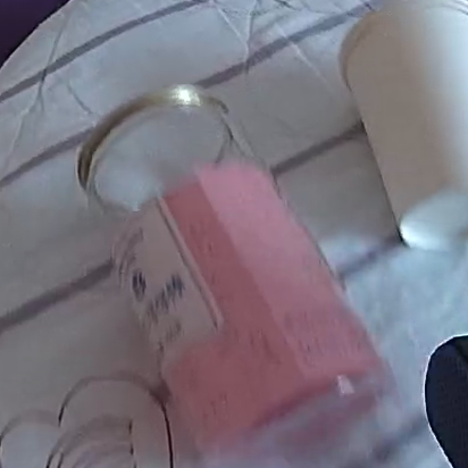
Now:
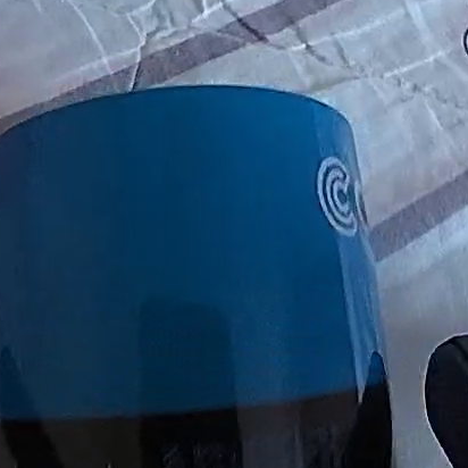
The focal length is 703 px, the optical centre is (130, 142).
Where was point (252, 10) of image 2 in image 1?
out of view
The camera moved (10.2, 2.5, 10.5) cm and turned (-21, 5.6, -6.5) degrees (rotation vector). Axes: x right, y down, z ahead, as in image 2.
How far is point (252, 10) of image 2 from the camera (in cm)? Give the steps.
Match in image 1: out of view, so can't triangulate
Depth ≈ 16.5 cm
